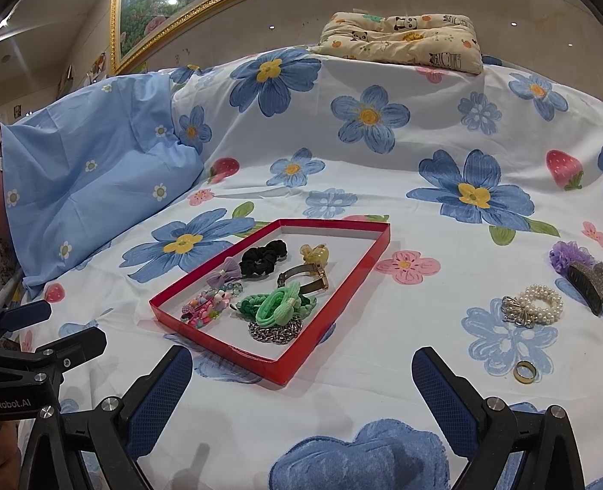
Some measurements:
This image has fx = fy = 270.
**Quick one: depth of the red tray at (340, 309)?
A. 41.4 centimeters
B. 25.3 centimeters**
B

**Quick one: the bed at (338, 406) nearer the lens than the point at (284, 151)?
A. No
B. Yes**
B

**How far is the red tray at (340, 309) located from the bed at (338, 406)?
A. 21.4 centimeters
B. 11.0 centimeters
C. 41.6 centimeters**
B

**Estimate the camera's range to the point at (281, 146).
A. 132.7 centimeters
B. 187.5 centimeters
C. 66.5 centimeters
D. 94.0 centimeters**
C

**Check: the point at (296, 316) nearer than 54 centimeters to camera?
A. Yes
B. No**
A

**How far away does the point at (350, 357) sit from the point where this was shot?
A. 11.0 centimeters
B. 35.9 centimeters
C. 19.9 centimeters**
C

